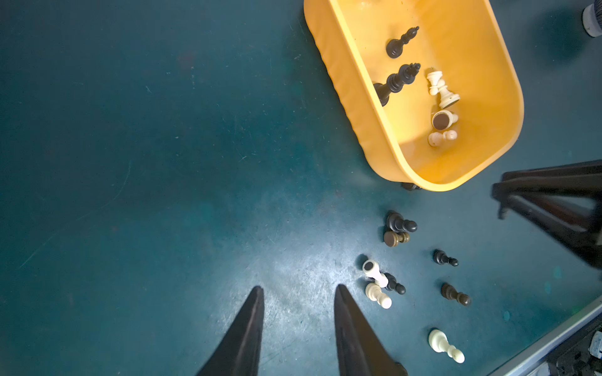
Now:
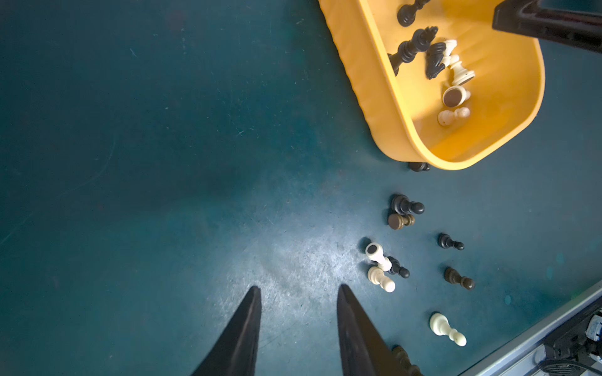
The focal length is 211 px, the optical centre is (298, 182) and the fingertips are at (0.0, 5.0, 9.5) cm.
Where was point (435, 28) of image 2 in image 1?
[417, 65]
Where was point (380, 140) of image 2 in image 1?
[373, 162]
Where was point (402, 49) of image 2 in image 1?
[390, 80]
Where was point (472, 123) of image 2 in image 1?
[460, 145]
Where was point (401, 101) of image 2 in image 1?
[389, 130]
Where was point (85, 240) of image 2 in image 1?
[99, 260]
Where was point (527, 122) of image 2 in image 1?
[509, 144]
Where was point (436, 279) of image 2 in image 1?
[433, 295]
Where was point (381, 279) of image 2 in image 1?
[378, 295]
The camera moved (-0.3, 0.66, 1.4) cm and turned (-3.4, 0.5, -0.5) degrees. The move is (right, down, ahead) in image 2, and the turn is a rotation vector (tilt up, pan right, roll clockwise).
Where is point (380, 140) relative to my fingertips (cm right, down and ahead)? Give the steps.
Match in image 1: (373, 162)
Lens distortion: small, but non-square pixels can throw off triangulation
Depth ≈ 20.0 cm
Right of the camera ≈ 7.8 cm
Down from the camera ≈ -3.7 cm
From the fingertips = (right, down, depth) - fingertips = (7.8, -3.7, 20.0) - (0.0, 5.0, 9.5) = (7.8, -8.7, 10.5) cm
Between the fingers? no
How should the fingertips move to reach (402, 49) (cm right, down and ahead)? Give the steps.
Match in image 1: (390, 80)
Lens distortion: small
Corrected for the turn = (390, 80) rotated by (3.4, -0.5, 0.5) degrees = (392, 65)
Parallax in y = 65 - 49 = 16 px
Pixels from centre = 65 - 182 = -117 px
Depth = (focal length * move down - pixels from centre * move ahead) / parallax = (211 * 0.66 - (-117) * 1.4) / 16 = (139.26 - (-163.8)) / 16 = 303.06 / 16 = 18.9 cm
Right of the camera ≈ 9.3 cm
Down from the camera ≈ -11.2 cm
From the fingertips = (right, down, depth) - fingertips = (9.3, -11.2, 18.9) - (0.0, 5.0, 9.5) = (9.3, -16.2, 9.4) cm
Between the fingers? no
